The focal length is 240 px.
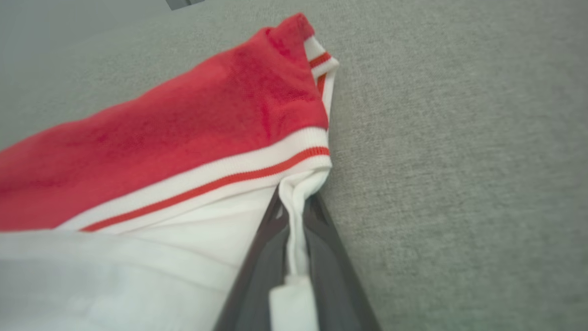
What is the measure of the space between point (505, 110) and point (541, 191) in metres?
0.035

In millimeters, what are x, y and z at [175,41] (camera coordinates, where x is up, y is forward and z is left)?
(93, 179, 88)

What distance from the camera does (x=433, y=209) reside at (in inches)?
3.26

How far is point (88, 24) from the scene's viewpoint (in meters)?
0.501

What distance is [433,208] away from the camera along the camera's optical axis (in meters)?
0.083

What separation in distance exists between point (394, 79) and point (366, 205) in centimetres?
6.5

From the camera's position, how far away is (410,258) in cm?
7.7

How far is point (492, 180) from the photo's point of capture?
8.4cm

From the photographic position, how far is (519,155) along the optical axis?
0.283 ft

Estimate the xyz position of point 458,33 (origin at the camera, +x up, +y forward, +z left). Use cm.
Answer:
(6.8, 12.5, -8.5)

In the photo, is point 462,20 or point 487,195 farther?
point 462,20

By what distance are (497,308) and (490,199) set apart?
3.3 cm

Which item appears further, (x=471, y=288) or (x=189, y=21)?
(x=189, y=21)

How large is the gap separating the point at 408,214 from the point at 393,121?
4.0 cm

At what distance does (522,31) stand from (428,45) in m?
0.046

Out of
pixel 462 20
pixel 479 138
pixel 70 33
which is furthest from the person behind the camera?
pixel 70 33

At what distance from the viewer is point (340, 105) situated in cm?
11.4

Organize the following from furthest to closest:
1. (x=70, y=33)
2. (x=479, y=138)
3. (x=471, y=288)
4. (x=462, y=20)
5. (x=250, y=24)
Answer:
(x=70, y=33)
(x=250, y=24)
(x=462, y=20)
(x=479, y=138)
(x=471, y=288)

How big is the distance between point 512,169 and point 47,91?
288 millimetres

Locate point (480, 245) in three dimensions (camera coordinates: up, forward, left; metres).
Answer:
(-0.025, 0.075, -0.058)

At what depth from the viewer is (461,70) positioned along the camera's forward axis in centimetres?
11.1

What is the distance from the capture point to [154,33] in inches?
7.55

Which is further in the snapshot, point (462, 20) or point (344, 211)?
point (462, 20)
